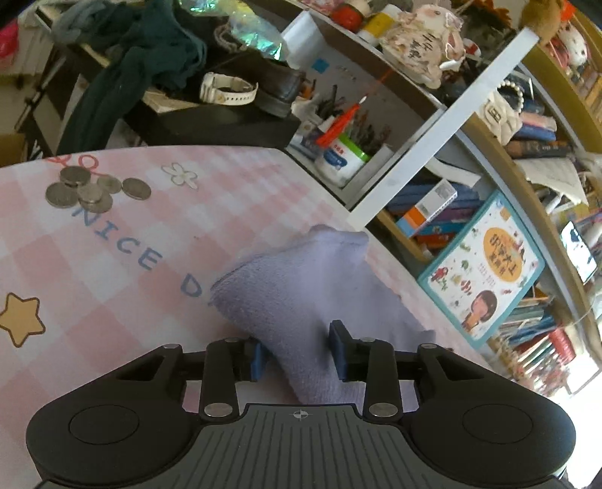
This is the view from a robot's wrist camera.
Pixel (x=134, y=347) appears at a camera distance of 11 cm.
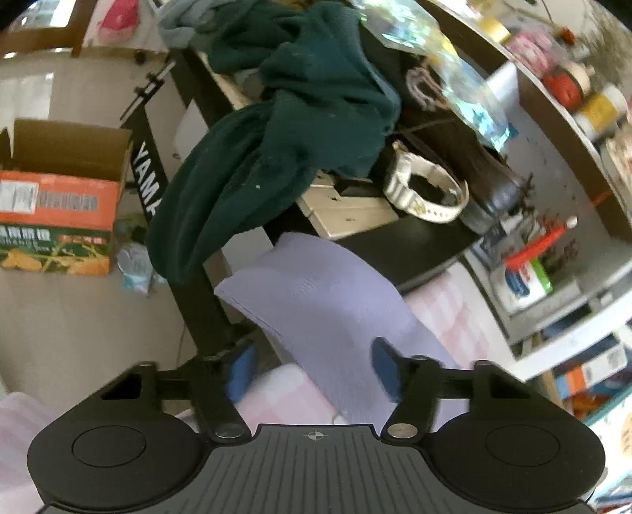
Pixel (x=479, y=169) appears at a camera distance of 28 cm.
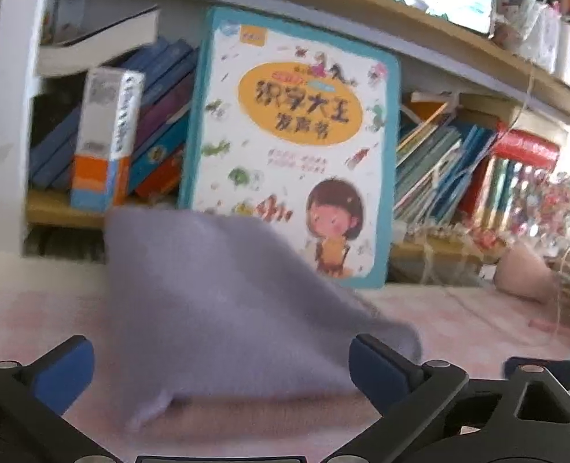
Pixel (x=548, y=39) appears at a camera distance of 50 cm.
